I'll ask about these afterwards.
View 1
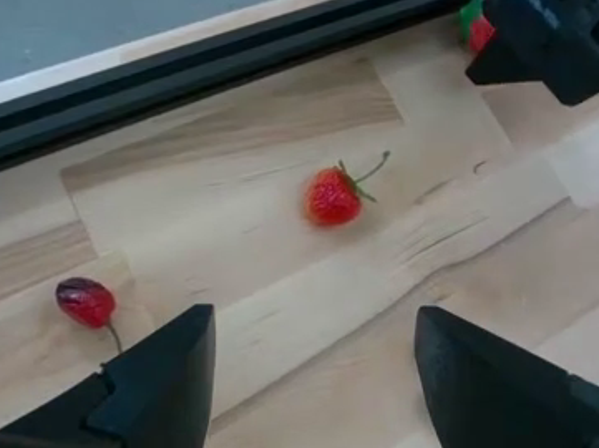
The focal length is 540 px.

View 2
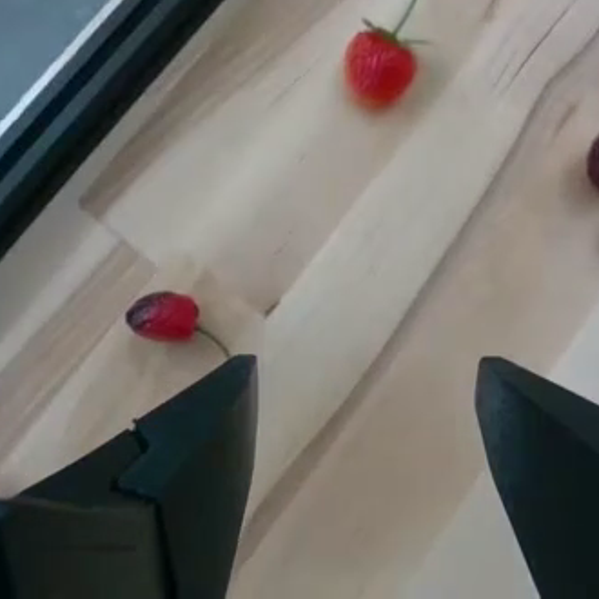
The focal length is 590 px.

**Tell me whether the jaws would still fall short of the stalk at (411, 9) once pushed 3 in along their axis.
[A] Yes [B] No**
A

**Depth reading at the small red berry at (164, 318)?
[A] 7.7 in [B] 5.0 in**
A

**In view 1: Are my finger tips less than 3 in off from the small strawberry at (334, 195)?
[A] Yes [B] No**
B

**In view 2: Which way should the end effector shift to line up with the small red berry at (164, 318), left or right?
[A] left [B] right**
A

